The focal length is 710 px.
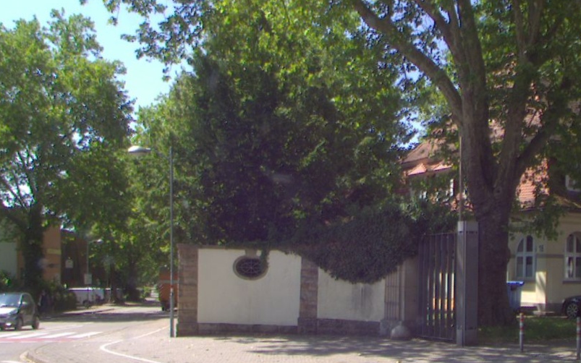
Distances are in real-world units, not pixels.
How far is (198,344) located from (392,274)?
560cm

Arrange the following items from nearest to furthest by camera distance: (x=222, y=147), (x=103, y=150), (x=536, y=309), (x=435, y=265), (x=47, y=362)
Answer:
(x=47, y=362) < (x=435, y=265) < (x=222, y=147) < (x=536, y=309) < (x=103, y=150)

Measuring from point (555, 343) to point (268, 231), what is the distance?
33.2ft

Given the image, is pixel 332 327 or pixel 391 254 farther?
pixel 332 327

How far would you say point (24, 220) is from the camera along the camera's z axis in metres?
52.9

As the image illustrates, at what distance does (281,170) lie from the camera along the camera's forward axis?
2382 centimetres

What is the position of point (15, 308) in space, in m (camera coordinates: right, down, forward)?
(-11.30, 5.08, 29.83)

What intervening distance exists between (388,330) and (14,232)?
42.3 m

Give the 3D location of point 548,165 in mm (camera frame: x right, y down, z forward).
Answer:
(8635, -534, 23442)

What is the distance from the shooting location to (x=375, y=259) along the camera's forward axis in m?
20.0

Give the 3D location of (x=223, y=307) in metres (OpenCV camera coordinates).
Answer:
(-2.13, 3.83, 22.44)

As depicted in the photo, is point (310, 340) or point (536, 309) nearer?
point (310, 340)

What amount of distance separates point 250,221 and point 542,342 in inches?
418

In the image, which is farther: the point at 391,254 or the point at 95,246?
the point at 95,246

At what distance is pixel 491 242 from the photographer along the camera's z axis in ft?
68.3

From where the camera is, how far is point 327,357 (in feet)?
48.9

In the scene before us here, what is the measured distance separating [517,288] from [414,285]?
10.6 m

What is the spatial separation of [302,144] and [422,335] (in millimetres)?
7179

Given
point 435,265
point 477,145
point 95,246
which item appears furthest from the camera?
point 95,246

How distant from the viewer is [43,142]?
48.9m

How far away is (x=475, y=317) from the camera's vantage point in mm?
17265

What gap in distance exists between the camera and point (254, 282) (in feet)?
73.6

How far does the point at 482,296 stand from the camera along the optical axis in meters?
20.9
